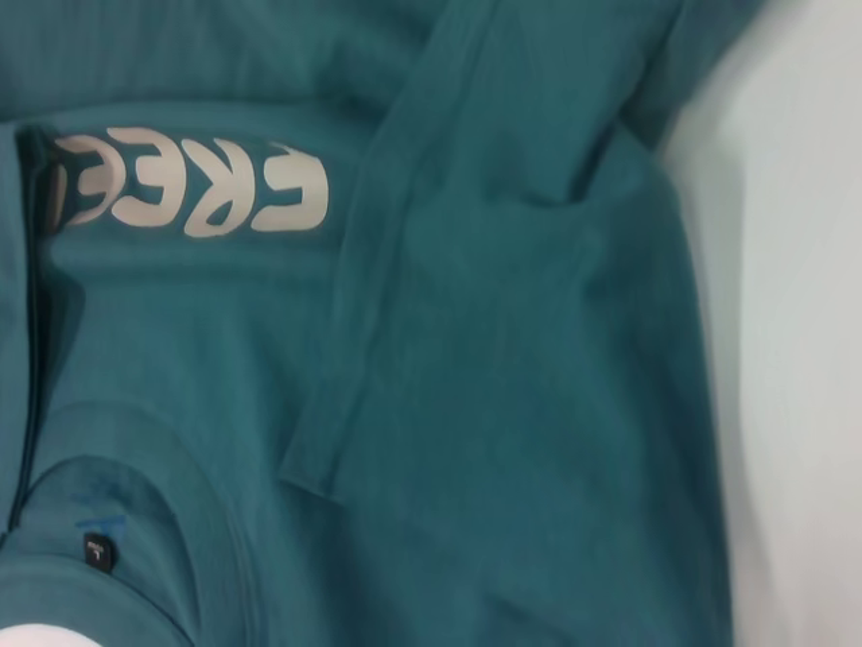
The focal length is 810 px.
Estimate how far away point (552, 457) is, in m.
0.253
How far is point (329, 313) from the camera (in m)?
0.306
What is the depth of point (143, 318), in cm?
35.6
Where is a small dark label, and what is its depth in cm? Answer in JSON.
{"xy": [100, 553], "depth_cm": 35.4}
